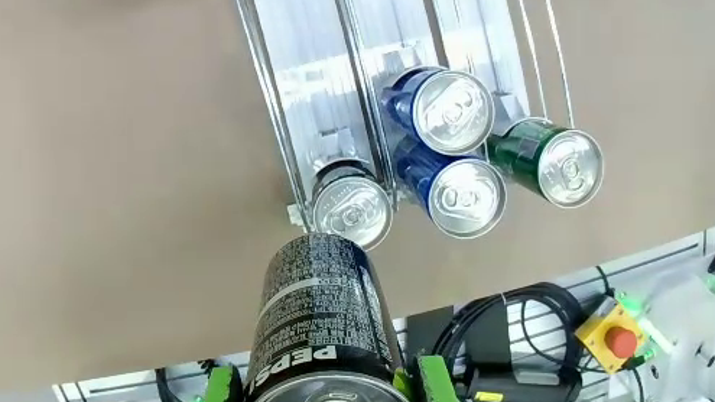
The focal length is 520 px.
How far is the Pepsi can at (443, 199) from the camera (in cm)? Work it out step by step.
True size ≈ 4.4 cm
Opposite edges: (436, 223), (456, 157)
Size in the image = √((456 − 436)² + (223 − 157)²) = 69 px
Depth = focal length × true size / size in the image = 520 × 4.4 / 69 = 33.2 cm
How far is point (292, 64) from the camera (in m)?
0.419
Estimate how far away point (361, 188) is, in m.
0.333
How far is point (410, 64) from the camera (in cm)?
41.6
